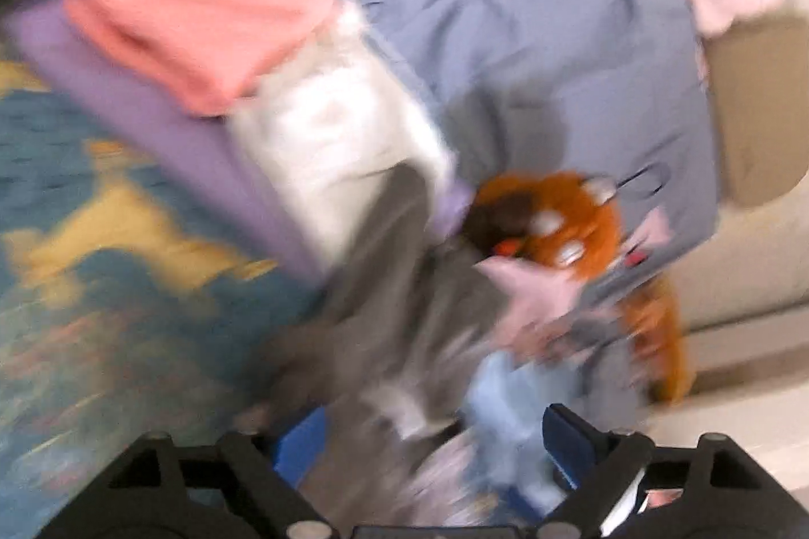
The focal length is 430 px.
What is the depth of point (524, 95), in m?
0.488
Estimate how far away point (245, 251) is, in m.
0.227
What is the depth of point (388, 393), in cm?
26.5
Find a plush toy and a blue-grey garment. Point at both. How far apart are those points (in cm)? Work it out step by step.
Plush toy: pixel (561, 221), depth: about 46.0 cm
Blue-grey garment: pixel (555, 56), depth: about 44.9 cm
Offset in the image plane: about 21.7 cm
Depth offset = 46.0 - 44.9 = 1.1 cm
Distance = sqrt(offset in the image plane^2 + depth offset^2) = sqrt(21.7^2 + 1.1^2) = 21.7 cm
